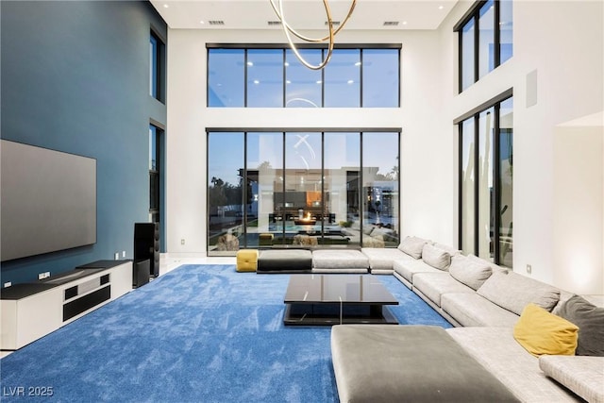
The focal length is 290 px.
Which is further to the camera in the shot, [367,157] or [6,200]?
[367,157]

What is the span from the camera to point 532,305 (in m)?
2.34

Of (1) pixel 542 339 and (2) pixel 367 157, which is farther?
(2) pixel 367 157

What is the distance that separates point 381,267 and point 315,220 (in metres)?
2.35

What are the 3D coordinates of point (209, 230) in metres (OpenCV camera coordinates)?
(-2.37, 0.75, 7.35)

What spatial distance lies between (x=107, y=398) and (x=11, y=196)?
2.49 metres

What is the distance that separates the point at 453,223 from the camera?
6441 millimetres

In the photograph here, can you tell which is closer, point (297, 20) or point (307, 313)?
point (307, 313)

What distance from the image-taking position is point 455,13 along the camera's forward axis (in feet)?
20.8

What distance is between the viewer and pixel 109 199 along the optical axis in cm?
494

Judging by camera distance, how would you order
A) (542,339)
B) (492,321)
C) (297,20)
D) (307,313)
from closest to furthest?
1. (542,339)
2. (492,321)
3. (307,313)
4. (297,20)

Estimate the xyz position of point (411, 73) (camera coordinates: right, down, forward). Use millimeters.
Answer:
(2718, -3200, 7188)

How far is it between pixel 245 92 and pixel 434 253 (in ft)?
18.7

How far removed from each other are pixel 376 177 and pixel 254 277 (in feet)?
13.0

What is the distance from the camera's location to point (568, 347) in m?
1.96

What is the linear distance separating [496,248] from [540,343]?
3461 mm

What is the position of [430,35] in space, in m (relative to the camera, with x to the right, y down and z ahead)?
(3.19, -4.11, 7.13)

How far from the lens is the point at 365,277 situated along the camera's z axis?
4.43 meters

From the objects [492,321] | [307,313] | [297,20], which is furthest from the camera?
[297,20]

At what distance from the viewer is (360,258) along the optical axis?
5.59 meters

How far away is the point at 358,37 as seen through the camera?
23.5ft

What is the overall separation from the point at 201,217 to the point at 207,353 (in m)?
4.96

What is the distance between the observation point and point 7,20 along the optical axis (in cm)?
314
